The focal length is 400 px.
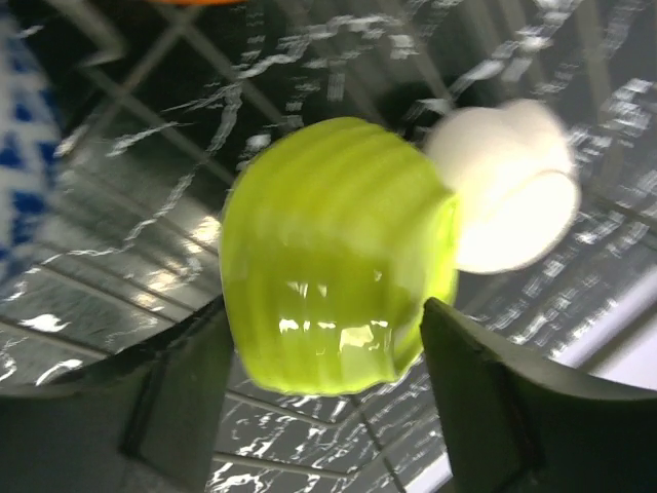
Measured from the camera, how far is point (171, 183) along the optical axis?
17.6 centimetres

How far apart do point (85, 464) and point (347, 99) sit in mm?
171

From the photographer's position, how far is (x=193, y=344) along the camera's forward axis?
102 millimetres

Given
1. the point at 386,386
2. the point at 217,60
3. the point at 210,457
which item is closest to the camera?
the point at 210,457

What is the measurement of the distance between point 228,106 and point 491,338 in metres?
0.136

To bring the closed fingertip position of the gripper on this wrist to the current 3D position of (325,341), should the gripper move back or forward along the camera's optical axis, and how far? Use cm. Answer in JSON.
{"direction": "back", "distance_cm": 2.9}

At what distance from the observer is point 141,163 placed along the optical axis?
0.547ft

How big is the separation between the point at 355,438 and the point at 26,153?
356 millimetres

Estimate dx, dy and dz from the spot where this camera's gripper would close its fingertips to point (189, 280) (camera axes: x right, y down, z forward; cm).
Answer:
(-7.2, -0.4, 5.7)

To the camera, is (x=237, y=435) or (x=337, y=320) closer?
(x=337, y=320)

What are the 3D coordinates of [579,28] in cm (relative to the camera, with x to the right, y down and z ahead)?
(13.9, -12.6, 22.4)

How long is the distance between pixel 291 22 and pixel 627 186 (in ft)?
1.049

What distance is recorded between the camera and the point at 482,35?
0.201 meters

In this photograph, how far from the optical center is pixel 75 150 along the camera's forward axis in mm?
154

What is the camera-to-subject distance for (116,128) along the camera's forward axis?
156mm

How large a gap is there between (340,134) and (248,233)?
5.0 cm

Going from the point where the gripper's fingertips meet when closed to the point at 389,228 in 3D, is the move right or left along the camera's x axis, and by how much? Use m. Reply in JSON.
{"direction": "right", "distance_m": 0.019}

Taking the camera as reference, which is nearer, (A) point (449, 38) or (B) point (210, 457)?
(B) point (210, 457)

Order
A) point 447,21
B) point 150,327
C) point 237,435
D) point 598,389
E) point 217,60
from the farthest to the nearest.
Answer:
point 237,435
point 150,327
point 447,21
point 217,60
point 598,389

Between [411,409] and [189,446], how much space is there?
32.5 centimetres

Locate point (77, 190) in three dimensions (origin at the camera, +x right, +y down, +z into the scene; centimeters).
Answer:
(-10.4, -2.5, 16.2)

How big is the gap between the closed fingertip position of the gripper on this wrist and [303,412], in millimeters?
197

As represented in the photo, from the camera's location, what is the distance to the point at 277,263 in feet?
0.386

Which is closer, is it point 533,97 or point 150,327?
point 150,327

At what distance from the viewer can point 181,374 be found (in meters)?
0.094

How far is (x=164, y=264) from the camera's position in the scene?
19.6cm

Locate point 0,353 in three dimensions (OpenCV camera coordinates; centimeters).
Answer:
(-15.4, 4.8, 18.5)
